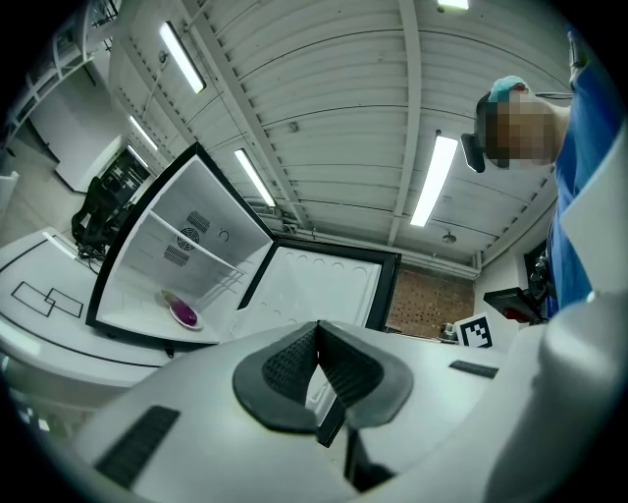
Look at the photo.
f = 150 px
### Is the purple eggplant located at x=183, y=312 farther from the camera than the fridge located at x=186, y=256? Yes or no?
No.

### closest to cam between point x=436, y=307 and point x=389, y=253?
point x=389, y=253

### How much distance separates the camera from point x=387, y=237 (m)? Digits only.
2.84

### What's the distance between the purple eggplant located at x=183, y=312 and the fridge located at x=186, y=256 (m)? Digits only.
0.21

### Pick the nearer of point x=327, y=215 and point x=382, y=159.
point x=382, y=159

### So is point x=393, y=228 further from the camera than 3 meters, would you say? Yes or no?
No.

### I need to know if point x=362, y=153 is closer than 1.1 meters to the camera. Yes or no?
No.

